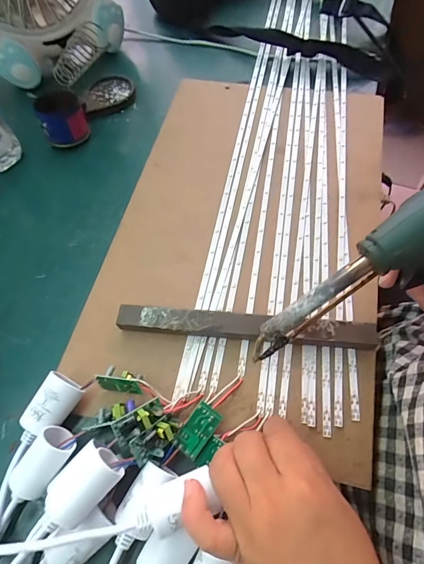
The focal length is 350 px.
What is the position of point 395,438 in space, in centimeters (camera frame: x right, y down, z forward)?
(14.4, 12.3, 27.8)

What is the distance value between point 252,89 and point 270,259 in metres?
0.232

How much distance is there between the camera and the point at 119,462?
246 millimetres

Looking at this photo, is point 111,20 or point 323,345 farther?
point 111,20

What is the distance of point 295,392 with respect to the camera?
28.8 cm

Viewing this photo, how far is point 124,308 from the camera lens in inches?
12.33

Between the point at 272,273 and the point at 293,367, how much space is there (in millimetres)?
90

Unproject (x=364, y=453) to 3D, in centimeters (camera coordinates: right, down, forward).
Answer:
(11.4, 12.8, 26.3)

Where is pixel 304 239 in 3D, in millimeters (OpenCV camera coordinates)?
(91, -42, 349)

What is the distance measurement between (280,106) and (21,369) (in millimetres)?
398

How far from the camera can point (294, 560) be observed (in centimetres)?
19.1

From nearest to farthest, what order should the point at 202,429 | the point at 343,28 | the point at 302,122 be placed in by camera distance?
1. the point at 202,429
2. the point at 302,122
3. the point at 343,28

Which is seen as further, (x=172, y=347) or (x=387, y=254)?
(x=172, y=347)

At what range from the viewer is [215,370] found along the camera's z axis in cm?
29.9

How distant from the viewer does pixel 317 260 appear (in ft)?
1.108

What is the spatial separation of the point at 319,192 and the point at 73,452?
0.327 meters

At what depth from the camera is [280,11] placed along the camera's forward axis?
52.6 cm

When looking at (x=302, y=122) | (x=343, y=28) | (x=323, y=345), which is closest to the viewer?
(x=323, y=345)

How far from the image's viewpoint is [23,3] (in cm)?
42.9

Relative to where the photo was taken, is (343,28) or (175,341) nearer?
(175,341)

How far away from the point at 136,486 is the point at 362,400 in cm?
18.2

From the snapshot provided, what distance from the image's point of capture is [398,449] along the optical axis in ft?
0.894

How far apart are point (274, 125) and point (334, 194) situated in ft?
0.390
